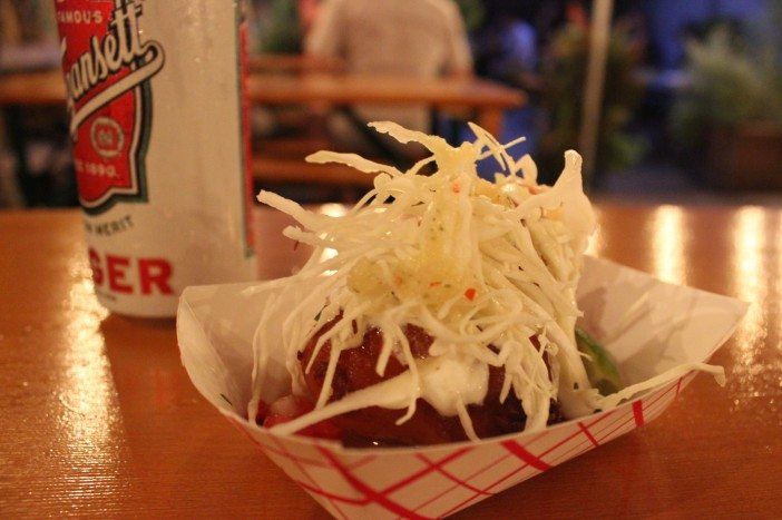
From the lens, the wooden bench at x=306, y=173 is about 9.2 ft away.
